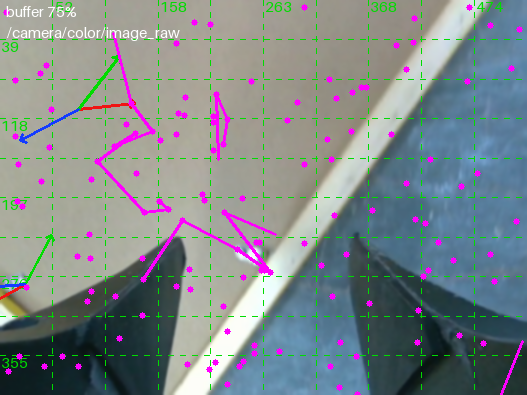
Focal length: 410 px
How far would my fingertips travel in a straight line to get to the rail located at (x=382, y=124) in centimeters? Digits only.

10.7

